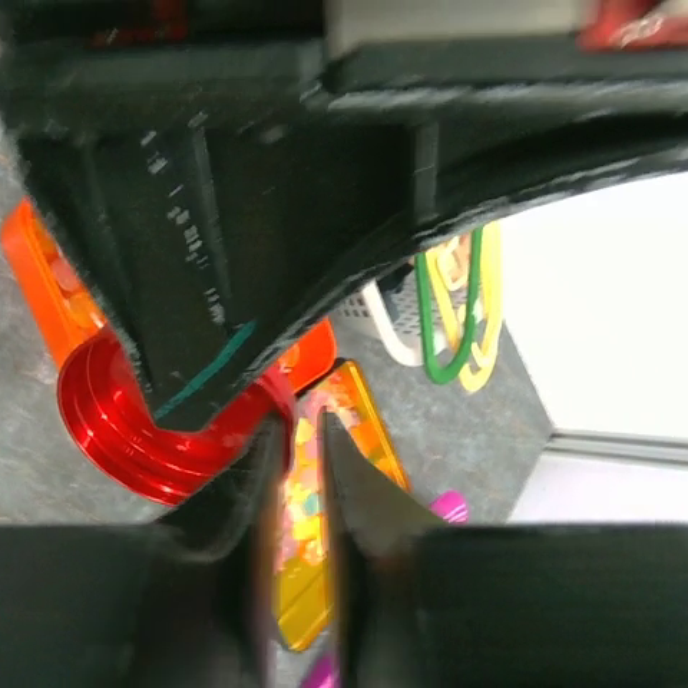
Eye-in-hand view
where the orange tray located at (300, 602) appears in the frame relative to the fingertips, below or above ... below
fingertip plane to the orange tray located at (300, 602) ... 0.057 meters
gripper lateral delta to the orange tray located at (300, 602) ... left by 0.005 meters
